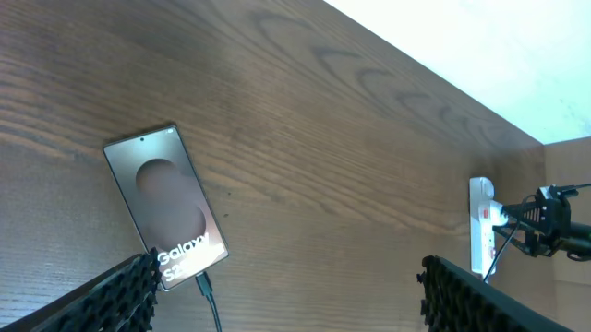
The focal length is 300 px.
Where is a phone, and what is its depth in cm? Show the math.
Pixel: (152, 170)
Edge pixels: (138, 135), (197, 273)
Apparent size = √((197 − 138)² + (273 − 135)²) = 150 px
Real size ≈ 16.1 cm
Distance = focal length × real size / apparent size = 300 × 16.1 / 150 = 32.2 cm
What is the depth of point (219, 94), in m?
0.381
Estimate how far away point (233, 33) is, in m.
0.404
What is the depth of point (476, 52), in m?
0.588
